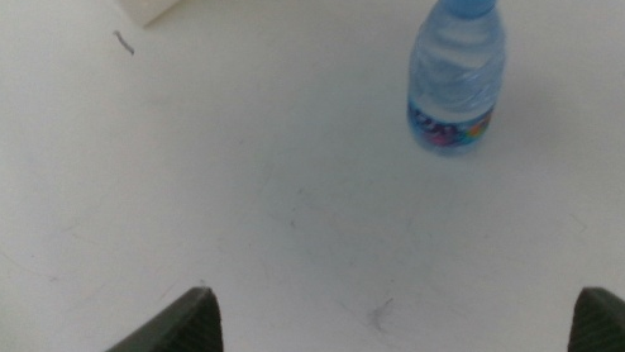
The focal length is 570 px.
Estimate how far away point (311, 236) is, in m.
0.42
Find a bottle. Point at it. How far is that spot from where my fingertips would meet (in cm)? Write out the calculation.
Where the fingertips would meet: pixel (396, 329), depth ≈ 11.9 cm
Bottle: pixel (458, 52), depth ≈ 33.7 cm
Ahead = object depth − fingertip depth = 33.7 − 11.9 = 21.8 cm
Right of the fingertips ≈ 4.9 cm
Down from the fingertips ≈ -10.5 cm
Straight-line distance = √(ahead² + right² + down²) = √(21.8² + 4.9² + (-10.5)²) = 24.7 cm
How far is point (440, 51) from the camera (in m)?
0.34
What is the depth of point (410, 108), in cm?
41.7
